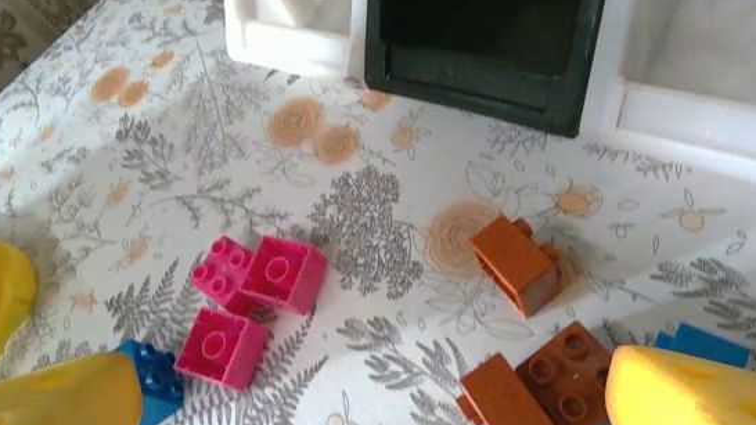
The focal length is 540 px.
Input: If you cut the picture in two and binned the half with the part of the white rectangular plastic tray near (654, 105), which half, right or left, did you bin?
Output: right
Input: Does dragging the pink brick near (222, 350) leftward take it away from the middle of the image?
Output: yes
